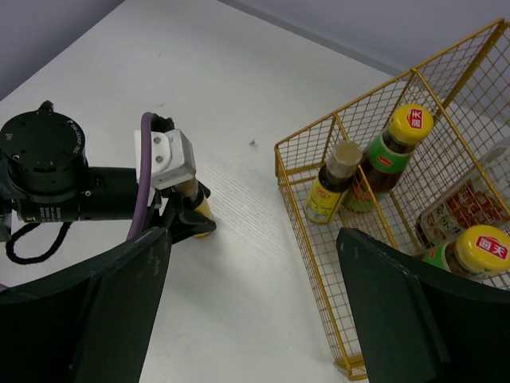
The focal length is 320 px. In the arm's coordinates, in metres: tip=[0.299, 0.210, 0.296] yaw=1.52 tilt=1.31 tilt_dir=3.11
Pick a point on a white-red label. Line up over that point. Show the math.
White-red label: at (461, 205)
Spot straight below the gripper: (271, 304)
Gap right in the image ≈ 0.189 m
Gap up in the image ≈ 0.073 m
Image right, in the arm's axes = (cos(yaw), sin(yaw)) = (cos(1.52), sin(1.52)) = (0.051, 0.999)
Image up, in the arm's axes = (-sin(yaw), cos(yaw)) = (-0.999, 0.051)
Move = gap right × image right + gap up × image up = 0.189 × (0.051, 0.999) + 0.073 × (-0.999, 0.051) = (-0.063, 0.193) m
Goal = tip + move = (0.299, 0.210) + (-0.063, 0.193) = (0.236, 0.403) m
Distance to move = √((-0.063)² + 0.193²) = 0.203 m
Lined up already (within 0.02 m)? 0.203 ≥ 0.02, so no
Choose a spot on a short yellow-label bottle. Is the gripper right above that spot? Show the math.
Short yellow-label bottle: at (206, 211)
Spot straight below the gripper: (271, 304)
Gap right in the image ≈ -0.077 m
Gap up in the image ≈ 0.106 m
Image right, in the arm's axes = (cos(yaw), sin(yaw)) = (cos(1.52), sin(1.52)) = (0.051, 0.999)
Image up, in the arm's axes = (-sin(yaw), cos(yaw)) = (-0.999, 0.051)
Move = gap right × image right + gap up × image up = -0.077 × (0.051, 0.999) + 0.106 × (-0.999, 0.051) = (-0.110, -0.072) m
Goal = tip + move = (0.299, 0.210) + (-0.110, -0.072) = (0.189, 0.138) m
Distance to move = √((-0.110)² + (-0.072)²) = 0.131 m
Lined up (within 0.02 m)? 0.131 ≥ 0.02, so no
